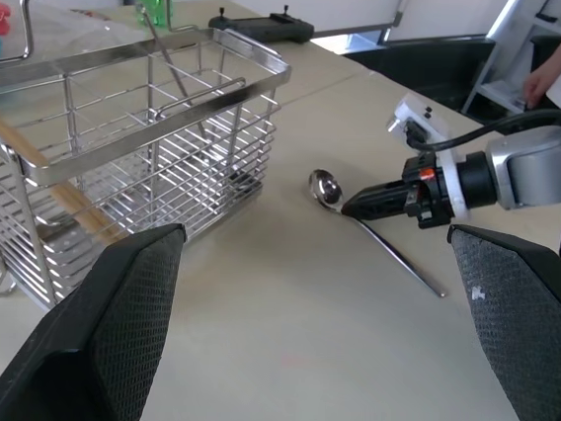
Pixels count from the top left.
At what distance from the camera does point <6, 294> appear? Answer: 0.259 m
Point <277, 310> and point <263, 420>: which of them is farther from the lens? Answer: point <277, 310>
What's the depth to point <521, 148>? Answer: 0.303 m
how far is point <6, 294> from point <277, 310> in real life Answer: 0.185 m
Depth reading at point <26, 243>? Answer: 0.234 m
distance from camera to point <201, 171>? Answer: 0.336 m
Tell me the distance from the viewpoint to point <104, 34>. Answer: 0.478 m
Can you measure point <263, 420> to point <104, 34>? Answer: 0.469 m
